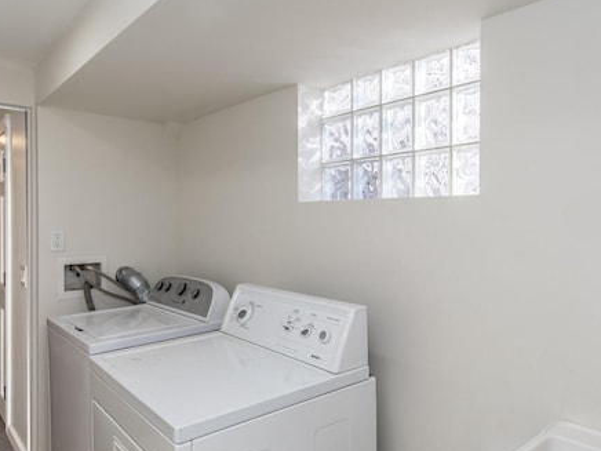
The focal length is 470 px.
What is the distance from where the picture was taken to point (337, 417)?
4.63ft

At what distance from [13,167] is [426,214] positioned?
2.28 meters

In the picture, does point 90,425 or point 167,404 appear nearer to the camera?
point 167,404

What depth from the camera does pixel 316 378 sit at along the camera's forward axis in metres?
1.41

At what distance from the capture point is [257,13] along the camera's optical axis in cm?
133

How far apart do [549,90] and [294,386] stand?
105cm

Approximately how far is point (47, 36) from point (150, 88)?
17.7 inches

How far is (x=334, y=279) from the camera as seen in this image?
6.01 feet

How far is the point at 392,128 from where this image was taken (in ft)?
5.73

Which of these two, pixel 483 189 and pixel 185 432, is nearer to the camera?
pixel 185 432

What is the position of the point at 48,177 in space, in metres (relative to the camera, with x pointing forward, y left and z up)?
(2.33, 1.24, 0.24)

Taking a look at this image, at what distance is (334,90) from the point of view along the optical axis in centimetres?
201

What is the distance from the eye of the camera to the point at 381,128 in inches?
70.0

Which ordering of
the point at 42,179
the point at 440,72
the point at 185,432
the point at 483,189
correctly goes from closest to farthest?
1. the point at 185,432
2. the point at 483,189
3. the point at 440,72
4. the point at 42,179

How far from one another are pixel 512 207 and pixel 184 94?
1.48 m

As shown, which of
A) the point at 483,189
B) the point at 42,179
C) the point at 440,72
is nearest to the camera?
the point at 483,189

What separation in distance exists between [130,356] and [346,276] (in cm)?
84

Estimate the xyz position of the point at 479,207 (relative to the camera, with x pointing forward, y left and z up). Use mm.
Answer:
(1383, -518, 50)

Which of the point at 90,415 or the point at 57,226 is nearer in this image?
the point at 90,415

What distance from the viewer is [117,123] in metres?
2.58

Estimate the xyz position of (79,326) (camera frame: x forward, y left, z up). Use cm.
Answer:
(201, 96, -44)

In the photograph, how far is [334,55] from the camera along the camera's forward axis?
1.66 metres

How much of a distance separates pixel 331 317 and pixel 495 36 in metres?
0.96
